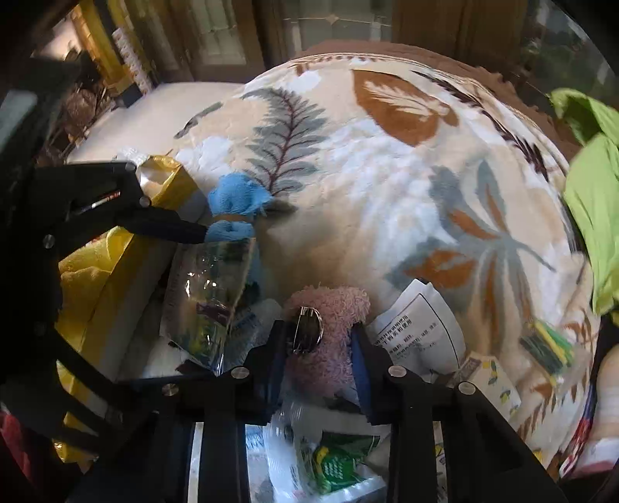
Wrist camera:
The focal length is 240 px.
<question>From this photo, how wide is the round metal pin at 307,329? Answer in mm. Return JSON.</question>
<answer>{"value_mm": 14}</answer>
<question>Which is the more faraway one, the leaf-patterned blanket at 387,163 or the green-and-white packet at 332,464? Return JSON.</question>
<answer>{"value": "leaf-patterned blanket"}</answer>
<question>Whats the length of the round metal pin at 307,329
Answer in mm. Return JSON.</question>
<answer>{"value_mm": 23}</answer>
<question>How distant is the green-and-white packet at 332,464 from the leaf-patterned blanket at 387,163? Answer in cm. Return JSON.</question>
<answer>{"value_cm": 20}</answer>
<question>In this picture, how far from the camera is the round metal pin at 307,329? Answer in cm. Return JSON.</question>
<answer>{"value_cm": 11}</answer>
